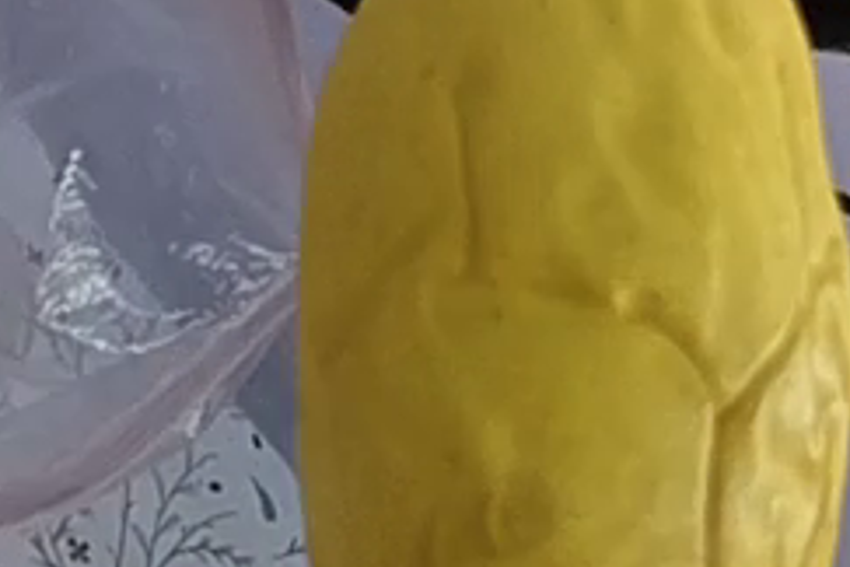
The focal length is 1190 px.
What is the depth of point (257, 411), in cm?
61.1
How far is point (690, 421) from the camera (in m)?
0.077
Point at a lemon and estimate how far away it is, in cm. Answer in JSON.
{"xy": [582, 306], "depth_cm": 7.7}
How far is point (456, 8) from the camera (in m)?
0.079
